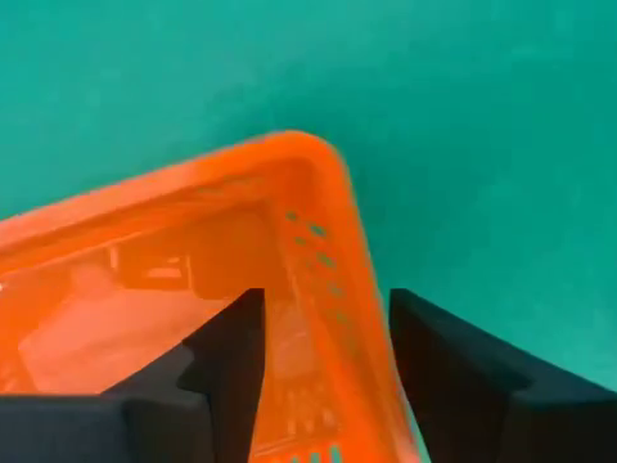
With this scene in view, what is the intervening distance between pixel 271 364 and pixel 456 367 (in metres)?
0.08

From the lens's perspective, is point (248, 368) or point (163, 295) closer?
point (248, 368)

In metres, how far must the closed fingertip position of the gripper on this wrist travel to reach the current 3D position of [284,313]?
0.03

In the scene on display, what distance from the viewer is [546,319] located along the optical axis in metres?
0.16

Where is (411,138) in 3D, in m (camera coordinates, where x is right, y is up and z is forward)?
(0.033, 0.030, 0.136)

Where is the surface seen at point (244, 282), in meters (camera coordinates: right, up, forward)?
(-0.020, -0.016, 0.130)

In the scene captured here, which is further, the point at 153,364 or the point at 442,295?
the point at 442,295

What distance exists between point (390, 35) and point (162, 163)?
8.1 cm

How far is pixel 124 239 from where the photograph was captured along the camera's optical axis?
124 mm

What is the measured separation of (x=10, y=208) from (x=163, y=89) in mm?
60

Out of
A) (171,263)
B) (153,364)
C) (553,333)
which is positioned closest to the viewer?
(153,364)

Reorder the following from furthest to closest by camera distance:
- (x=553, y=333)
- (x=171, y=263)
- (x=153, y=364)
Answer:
1. (x=553, y=333)
2. (x=171, y=263)
3. (x=153, y=364)

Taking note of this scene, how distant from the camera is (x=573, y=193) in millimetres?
148

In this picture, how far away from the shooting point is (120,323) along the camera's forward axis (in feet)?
0.42

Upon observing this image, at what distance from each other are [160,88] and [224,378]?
9.5cm

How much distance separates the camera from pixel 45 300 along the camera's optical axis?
0.407 ft

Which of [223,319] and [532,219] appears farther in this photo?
[532,219]

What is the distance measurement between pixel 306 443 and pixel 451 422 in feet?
0.27

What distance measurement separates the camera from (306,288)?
0.13m

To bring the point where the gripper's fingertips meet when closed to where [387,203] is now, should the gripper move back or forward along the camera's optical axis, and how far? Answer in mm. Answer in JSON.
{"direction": "forward", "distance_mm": 30}

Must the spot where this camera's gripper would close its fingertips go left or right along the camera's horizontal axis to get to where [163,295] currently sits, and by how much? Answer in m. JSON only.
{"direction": "left", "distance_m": 0.050}

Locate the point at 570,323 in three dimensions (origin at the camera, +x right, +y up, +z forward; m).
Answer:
(0.098, -0.034, 0.159)

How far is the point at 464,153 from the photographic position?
14.0 cm

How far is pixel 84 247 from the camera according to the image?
0.403 feet

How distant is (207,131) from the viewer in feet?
0.42

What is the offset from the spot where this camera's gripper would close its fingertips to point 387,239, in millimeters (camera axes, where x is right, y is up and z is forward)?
(22, 17, 32)

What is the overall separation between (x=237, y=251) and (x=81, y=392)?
0.224 feet
